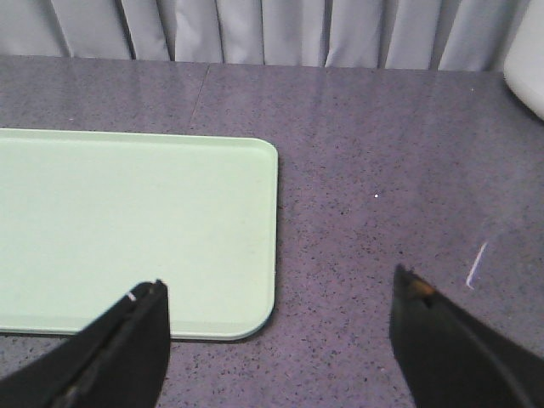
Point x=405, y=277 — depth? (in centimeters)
I'd say 10.9 centimeters.
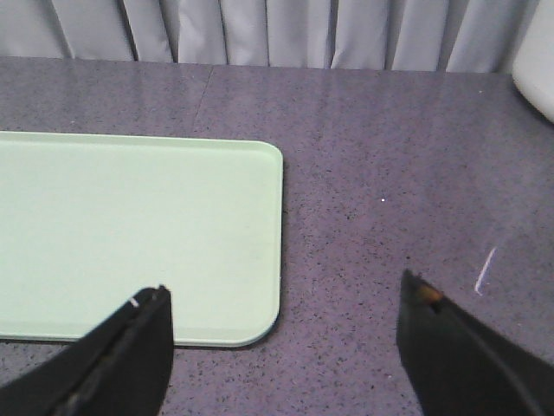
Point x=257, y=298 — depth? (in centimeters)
I'd say 34.9 centimeters.
